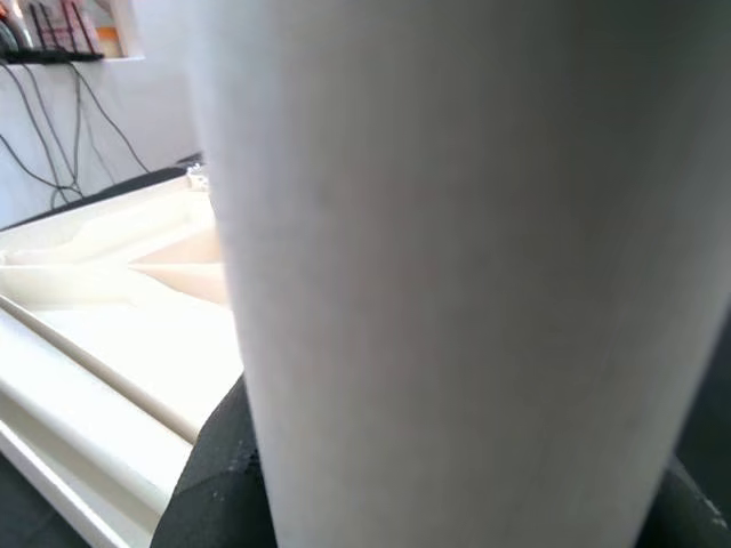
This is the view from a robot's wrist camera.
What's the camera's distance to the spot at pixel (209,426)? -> 72 millimetres
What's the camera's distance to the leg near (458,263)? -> 47 millimetres
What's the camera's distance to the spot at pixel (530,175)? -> 42 millimetres
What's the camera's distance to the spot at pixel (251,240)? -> 46 millimetres
